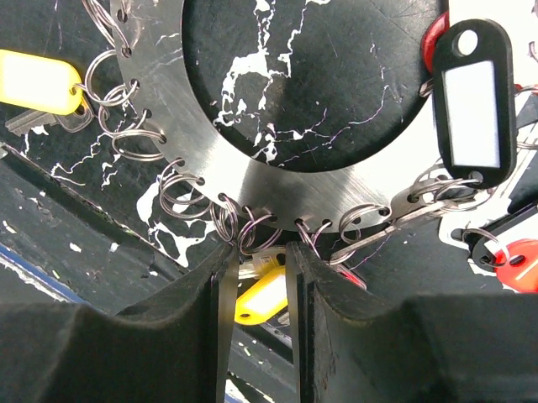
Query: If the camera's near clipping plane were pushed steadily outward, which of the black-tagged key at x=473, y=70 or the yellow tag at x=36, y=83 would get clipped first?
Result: the black-tagged key
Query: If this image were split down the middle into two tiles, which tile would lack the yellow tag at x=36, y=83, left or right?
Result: right
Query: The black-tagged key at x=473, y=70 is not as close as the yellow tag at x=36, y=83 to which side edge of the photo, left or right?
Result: left
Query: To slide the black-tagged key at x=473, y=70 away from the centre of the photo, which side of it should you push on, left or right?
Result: left
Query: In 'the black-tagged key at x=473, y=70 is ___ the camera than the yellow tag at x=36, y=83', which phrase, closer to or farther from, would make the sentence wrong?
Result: farther from
